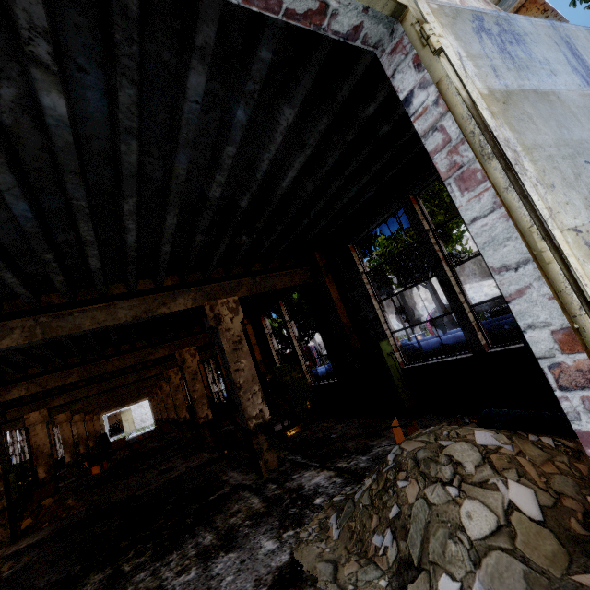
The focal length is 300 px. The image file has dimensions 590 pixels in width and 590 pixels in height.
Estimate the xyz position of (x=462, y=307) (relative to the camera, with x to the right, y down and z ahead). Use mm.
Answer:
(2998, 223, 5285)

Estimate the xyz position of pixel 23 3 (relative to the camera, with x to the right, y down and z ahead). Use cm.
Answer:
(-160, -171, 173)

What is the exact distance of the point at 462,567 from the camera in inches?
89.1

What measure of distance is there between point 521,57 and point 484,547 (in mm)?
3600

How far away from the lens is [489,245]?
179 cm

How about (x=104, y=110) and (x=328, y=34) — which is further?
(x=104, y=110)

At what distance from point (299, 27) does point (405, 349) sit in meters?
8.49

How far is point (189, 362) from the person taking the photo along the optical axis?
38.9 feet

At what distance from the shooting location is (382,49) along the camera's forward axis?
2.12 meters

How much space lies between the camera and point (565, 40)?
238 cm

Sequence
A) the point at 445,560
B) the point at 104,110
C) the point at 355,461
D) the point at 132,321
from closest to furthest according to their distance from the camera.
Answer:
1. the point at 445,560
2. the point at 104,110
3. the point at 355,461
4. the point at 132,321

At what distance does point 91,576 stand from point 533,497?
6.24 metres

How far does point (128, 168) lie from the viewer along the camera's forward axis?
10.3 feet

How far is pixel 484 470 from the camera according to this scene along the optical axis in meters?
2.79

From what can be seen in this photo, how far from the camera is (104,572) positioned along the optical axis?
182 inches

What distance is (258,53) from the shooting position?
2.49 m

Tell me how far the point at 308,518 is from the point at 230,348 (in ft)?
12.0

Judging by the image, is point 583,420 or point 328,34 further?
point 328,34

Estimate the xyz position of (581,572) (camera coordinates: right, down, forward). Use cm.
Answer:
(197, 191, 203)

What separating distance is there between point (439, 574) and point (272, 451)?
4465 millimetres

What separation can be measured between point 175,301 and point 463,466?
5878 millimetres

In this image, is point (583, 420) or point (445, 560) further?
point (445, 560)

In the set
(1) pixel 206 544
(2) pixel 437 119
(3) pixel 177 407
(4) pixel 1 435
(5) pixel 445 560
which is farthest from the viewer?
(3) pixel 177 407
